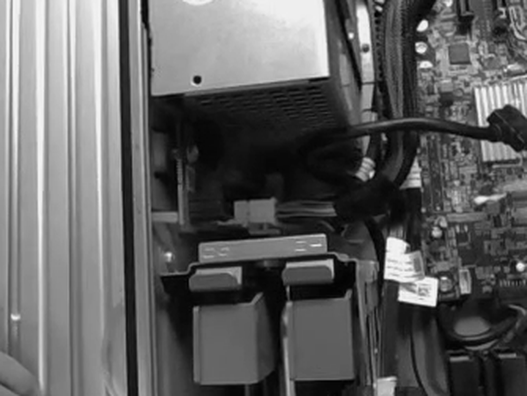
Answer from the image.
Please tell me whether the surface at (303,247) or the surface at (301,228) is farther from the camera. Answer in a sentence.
Of the surface at (303,247) and the surface at (301,228), the one with the larger depth is the surface at (301,228).
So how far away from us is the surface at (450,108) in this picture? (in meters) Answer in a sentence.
Seen from the camera, the surface at (450,108) lies at a depth of 0.341 m.
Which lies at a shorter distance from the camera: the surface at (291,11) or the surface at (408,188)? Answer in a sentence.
Of the surface at (291,11) and the surface at (408,188), the shallower in depth is the surface at (291,11).
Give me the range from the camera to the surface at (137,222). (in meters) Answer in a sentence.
The picture puts the surface at (137,222) at a depth of 0.213 m.
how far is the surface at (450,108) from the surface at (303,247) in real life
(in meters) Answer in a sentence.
A string stretched from the surface at (303,247) to the surface at (450,108) would measure 0.172 m.
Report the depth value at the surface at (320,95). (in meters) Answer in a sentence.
The surface at (320,95) lies at roughly 0.225 m from the camera.
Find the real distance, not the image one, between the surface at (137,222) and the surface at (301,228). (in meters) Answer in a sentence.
The distance from the surface at (137,222) to the surface at (301,228) is 0.093 m.
